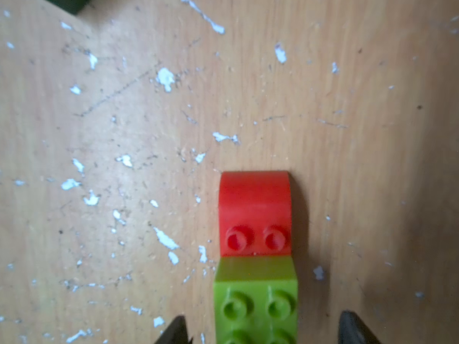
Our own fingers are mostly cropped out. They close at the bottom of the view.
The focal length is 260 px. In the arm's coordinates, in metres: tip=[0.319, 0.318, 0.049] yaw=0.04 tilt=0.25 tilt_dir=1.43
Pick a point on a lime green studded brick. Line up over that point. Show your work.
Lime green studded brick: at (255, 283)
Going straight down, the gripper lands at: (260, 325)
Offset right in the picture ≈ -0.001 m
Offset up in the picture ≈ 0.016 m
Picture right, in the arm's axes = (cos(yaw), sin(yaw)) = (cos(0.04), sin(0.04)) = (0.999, 0.040)
Picture up, in the arm's axes = (-sin(yaw), cos(yaw)) = (-0.040, 0.999)
Move = offset right × picture right + offset up × picture up = -0.001 × (0.999, 0.040) + 0.016 × (-0.040, 0.999) = (-0.002, 0.016) m
Goal = tip + move = (0.319, 0.318) + (-0.002, 0.016) = (0.317, 0.334) m
Length of the move = √((-0.002)² + 0.016²) = 0.016 m
Lined up before the move (within 0.02 m)? 0.016 < 0.02, so yes
